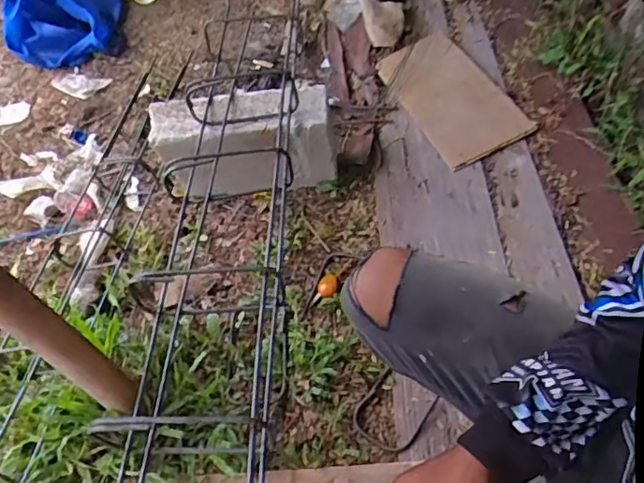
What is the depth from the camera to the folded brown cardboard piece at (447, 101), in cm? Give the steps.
Edges: (410, 45), (497, 151)
Actual span across the line of sight ~ 29.8 cm
Span in the image = sqrt((497 - 410)**2 + (151 - 45)**2) = 137 px
Focal length ~ 560 px
Distance = focal length * actual span / span in the image = 560 * 29.8 / 137 = 121.8 cm
